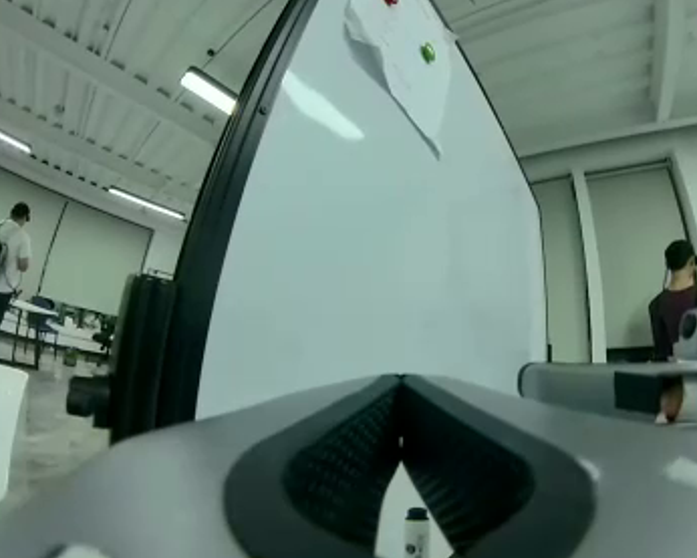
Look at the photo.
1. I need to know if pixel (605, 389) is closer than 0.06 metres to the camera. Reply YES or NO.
NO.
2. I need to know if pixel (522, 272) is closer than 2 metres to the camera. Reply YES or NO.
YES.
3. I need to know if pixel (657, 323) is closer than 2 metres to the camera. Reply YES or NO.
YES.
